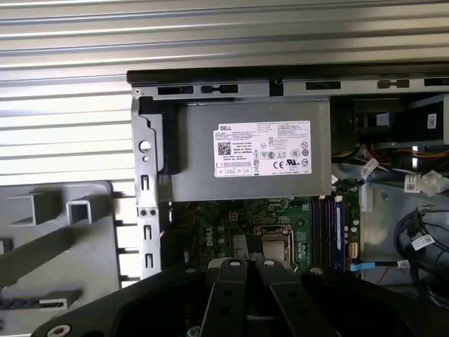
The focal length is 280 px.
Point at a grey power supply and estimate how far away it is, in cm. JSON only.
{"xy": [245, 150], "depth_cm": 22.3}
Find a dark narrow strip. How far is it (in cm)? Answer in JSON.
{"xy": [36, 303], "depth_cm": 36.9}
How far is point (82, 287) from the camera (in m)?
0.383
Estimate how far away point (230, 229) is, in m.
0.371
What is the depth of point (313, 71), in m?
0.208
